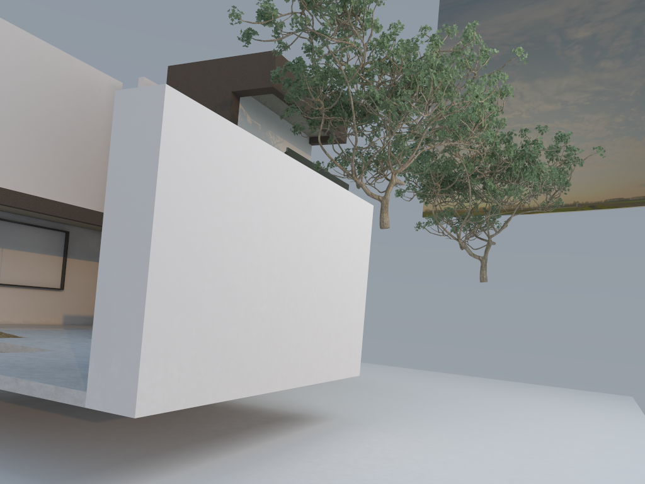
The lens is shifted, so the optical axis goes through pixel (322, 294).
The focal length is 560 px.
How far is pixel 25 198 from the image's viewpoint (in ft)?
29.9

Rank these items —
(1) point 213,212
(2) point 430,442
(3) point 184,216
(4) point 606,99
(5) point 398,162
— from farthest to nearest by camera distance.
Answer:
(4) point 606,99, (5) point 398,162, (2) point 430,442, (1) point 213,212, (3) point 184,216

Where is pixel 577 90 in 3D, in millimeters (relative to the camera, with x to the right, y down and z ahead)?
(8656, -6932, 18892)

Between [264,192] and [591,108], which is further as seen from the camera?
[591,108]

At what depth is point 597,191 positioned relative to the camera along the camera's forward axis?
18158 mm

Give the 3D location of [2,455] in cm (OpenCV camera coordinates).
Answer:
(-280, 140, 486)

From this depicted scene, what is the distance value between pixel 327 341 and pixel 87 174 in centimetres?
863

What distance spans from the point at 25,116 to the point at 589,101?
1688 cm

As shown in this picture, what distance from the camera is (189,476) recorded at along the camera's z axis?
4707 millimetres

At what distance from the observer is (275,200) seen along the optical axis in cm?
537

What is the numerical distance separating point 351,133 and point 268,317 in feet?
20.6

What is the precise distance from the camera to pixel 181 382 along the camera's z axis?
429cm

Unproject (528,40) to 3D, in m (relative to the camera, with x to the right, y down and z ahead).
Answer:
(7.46, -9.21, 20.18)

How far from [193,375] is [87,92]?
10.4 meters

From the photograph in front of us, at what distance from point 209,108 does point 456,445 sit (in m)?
8.45

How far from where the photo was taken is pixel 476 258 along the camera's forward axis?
1540 centimetres

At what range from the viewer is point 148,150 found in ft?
13.0

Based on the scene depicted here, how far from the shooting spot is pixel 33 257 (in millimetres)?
11449

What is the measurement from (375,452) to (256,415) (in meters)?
2.08

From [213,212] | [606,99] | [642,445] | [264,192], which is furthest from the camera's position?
[606,99]

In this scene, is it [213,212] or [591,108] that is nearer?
[213,212]

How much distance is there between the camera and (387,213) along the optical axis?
31.7ft

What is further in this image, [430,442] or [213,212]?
[430,442]
